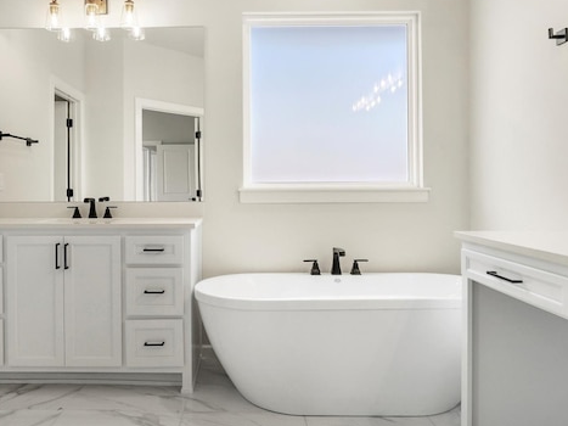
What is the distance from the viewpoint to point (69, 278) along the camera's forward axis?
2465 mm

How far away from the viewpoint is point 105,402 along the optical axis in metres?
2.38

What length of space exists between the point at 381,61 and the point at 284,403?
7.08 feet

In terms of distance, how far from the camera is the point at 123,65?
2988mm

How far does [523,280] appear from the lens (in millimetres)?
1637

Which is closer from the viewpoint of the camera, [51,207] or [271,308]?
[271,308]

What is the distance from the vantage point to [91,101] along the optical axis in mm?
2974

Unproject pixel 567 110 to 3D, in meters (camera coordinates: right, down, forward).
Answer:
(1.22, -0.45, 2.23)

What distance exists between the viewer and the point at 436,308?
221cm

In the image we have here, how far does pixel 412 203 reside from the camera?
3134 mm

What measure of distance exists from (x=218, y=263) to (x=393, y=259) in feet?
3.58

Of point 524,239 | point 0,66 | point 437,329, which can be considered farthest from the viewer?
point 0,66

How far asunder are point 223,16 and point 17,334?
2.17m

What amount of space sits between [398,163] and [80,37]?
217 cm

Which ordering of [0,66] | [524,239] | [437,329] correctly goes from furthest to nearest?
[0,66] → [437,329] → [524,239]

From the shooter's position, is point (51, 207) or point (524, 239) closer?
point (524, 239)

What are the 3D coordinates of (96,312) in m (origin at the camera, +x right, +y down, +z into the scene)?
(-0.96, 0.51, 2.47)

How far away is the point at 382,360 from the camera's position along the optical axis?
2239 millimetres

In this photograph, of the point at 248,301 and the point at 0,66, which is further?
the point at 0,66

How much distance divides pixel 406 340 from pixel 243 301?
2.40 ft

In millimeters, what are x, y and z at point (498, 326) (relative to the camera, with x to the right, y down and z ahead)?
(839, 447, 2035)

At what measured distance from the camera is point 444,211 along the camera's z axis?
3.15 m

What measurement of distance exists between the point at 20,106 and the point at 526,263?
2871 millimetres
